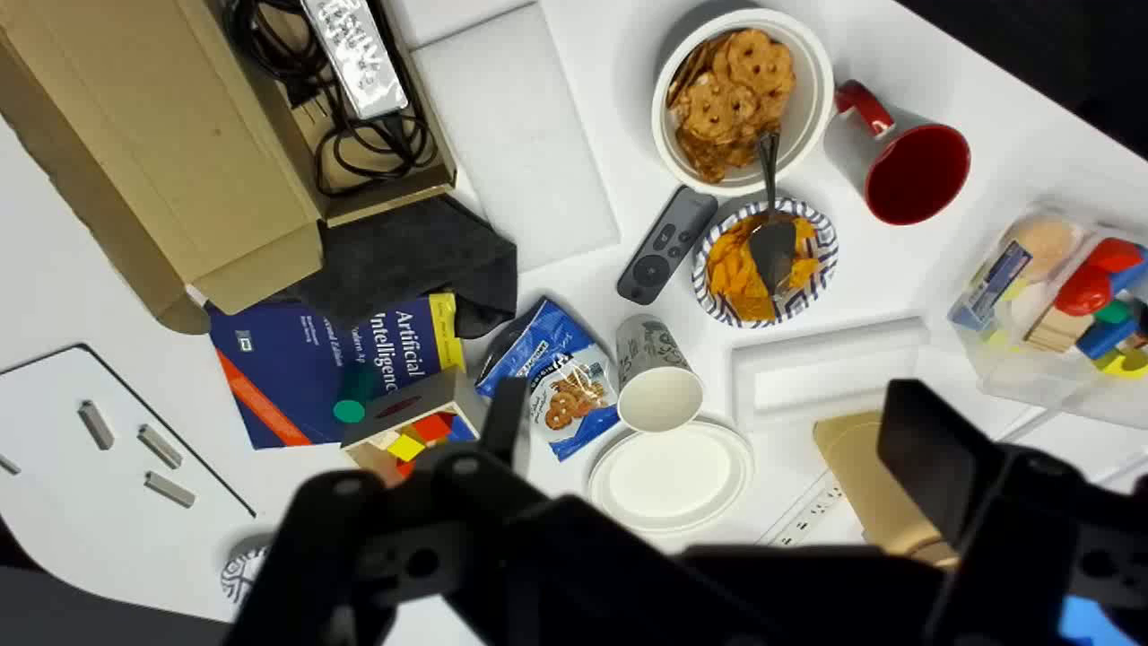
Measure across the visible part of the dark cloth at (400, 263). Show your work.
True span ~ 17.7 cm
Edges: (324, 258), (517, 271)
Span in pixels = sqrt((517 - 324)**2 + (271 - 258)**2) = 193 px
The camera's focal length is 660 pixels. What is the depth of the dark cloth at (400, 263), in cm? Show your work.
Depth = focal length * true span / span in pixels = 660 * 17.7 / 193 = 60.5 cm
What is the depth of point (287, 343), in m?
0.653
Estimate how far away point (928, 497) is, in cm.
13.9
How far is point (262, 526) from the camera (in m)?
0.856
